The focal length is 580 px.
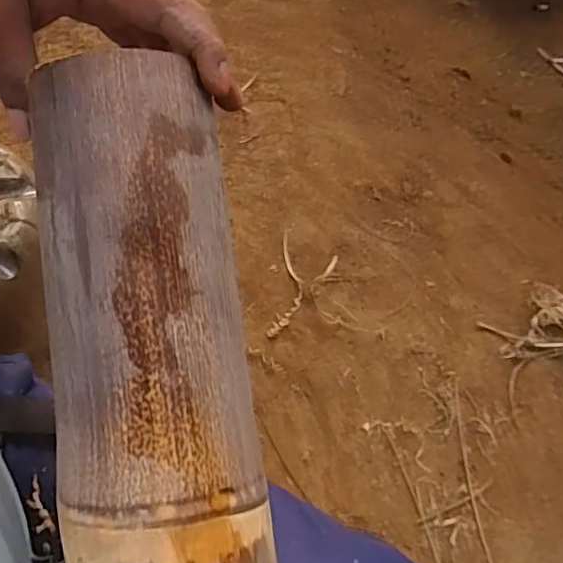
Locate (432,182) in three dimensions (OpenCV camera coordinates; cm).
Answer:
(24.9, -16.8, 100.2)

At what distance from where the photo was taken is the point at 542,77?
1204 millimetres

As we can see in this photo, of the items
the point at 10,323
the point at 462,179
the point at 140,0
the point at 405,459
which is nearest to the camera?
the point at 140,0

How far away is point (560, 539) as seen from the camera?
31.92 inches

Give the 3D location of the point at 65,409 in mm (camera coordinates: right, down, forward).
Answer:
(-82, 48, 218)

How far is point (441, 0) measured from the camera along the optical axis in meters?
1.255

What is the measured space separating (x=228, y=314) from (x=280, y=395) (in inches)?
23.66

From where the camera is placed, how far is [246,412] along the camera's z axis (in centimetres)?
23.7

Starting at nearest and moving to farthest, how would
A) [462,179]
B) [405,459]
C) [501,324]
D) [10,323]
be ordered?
[10,323] < [405,459] < [501,324] < [462,179]

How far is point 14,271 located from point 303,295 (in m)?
0.434

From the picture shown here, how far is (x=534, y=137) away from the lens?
1.129 metres

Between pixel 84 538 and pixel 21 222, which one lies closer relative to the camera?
pixel 84 538

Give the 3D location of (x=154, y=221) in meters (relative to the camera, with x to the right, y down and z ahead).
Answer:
(-0.049, -0.023, 0.218)

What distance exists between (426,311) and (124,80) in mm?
752

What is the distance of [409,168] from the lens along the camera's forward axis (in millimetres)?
1006

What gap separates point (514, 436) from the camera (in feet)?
2.788

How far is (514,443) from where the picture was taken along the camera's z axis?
0.846 metres

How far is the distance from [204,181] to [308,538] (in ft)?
0.670

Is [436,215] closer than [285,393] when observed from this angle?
No

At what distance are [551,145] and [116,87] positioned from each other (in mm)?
1076

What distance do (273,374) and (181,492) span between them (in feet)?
2.052

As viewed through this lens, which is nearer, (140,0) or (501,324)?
(140,0)

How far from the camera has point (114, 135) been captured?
0.217m
